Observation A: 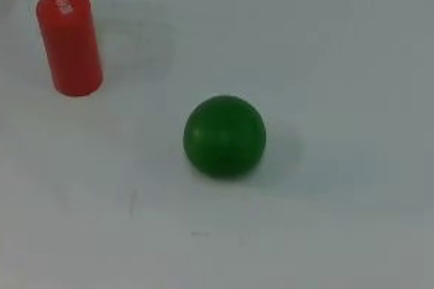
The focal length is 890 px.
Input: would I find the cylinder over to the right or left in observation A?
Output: left
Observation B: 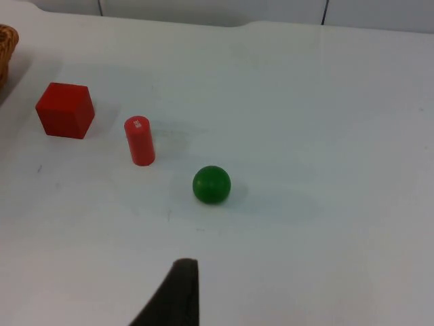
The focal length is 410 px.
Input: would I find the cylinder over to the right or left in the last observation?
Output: left
